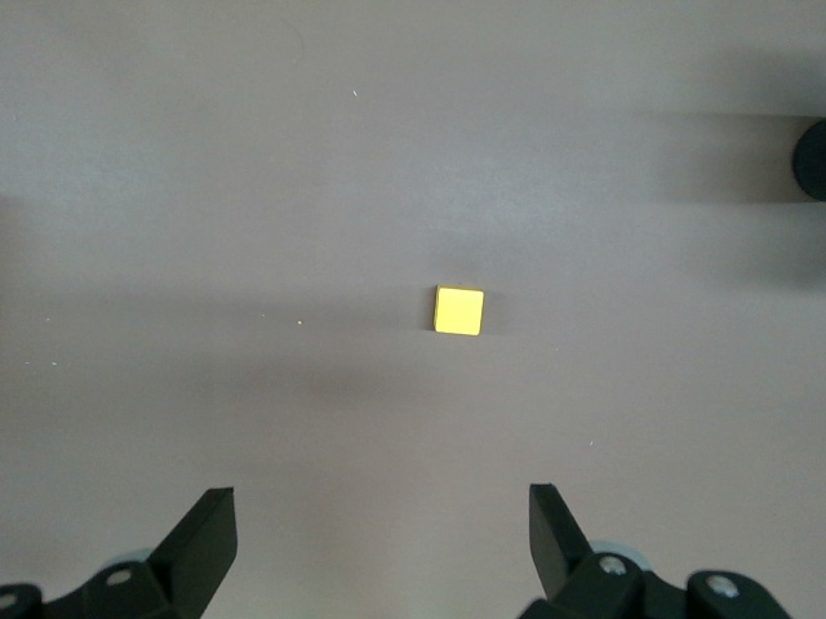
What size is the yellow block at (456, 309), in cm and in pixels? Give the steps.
Actual size: about 5.1 cm
Endpoints: (435, 308), (481, 312)
Size in the image = sqrt((481 - 435)^2 + (312 - 308)^2) = 46 px
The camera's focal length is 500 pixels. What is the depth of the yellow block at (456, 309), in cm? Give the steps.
Distance = focal length * actual size / size in the image = 500 * 5.1 / 46 = 55.4 cm
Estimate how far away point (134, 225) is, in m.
0.595
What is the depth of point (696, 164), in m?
0.573
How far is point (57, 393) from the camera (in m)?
0.625
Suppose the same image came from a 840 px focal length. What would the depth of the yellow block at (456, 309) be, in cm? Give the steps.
Distance = focal length * actual size / size in the image = 840 * 5.1 / 46 = 93.1 cm
